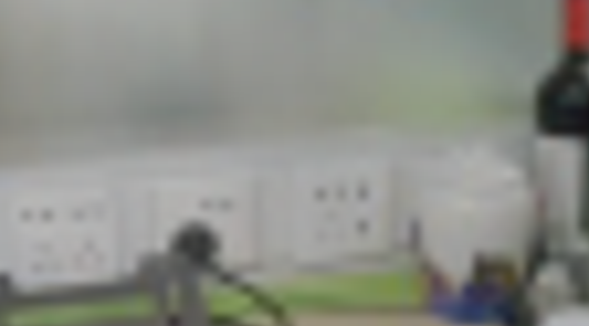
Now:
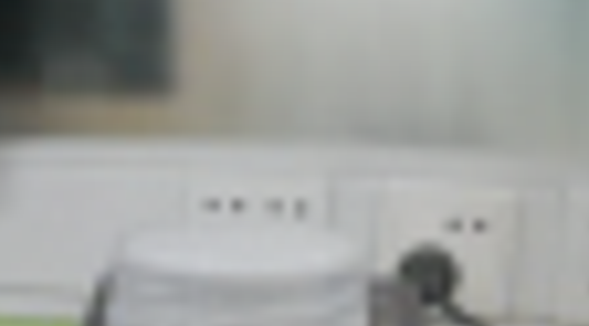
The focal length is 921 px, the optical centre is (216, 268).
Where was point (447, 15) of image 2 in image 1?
[188, 46]
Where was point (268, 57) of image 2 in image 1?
[56, 95]
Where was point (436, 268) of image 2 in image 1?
[200, 239]
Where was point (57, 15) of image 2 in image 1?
out of view
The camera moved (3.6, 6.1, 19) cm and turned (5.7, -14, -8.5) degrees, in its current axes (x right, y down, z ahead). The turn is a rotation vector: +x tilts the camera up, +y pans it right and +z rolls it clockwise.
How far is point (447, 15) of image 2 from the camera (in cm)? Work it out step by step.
Match in image 1: (188, 46)
Lens distortion: too large to triangulate
Depth by eye ≈ 54.4 cm
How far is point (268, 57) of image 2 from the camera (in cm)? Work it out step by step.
Match in image 1: (56, 95)
Lens distortion: small
Corrected for the turn = (56, 95) rotated by (-5.7, 14, 8.5) degrees = (303, 185)
Parallax in y = 185 − 57 = 128 px
Pixels from centre = 185 − 268 = -83 px
Depth = (focal length × move down − pixels from centre × move ahead) / parallax = (921 × 6.1 − (-83) × 19) / 128 = (5618.1 − (-1577)) / 128 = 7195.1 / 128 = 56.2 cm
